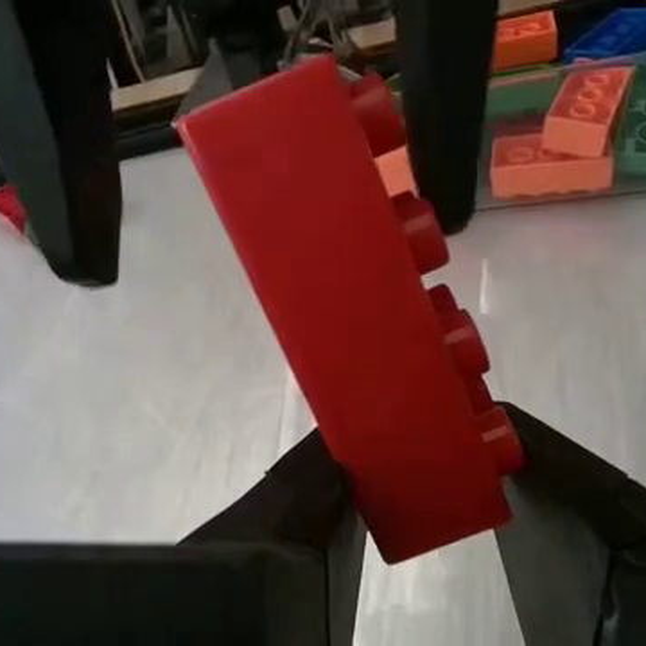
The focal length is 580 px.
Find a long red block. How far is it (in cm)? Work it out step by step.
Position in the image: (349, 288)
Edge pixels: (269, 78), (483, 532)
Apparent span = sqrt((483 - 269)^2 + (532 - 78)^2) = 502 px
Actual span: about 6.7 cm
Depth = focal length * actual span / apparent span = 580 * 6.7 / 502 = 7.7 cm
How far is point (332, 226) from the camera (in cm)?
7.4
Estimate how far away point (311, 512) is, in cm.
6.5
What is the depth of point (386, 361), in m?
0.077
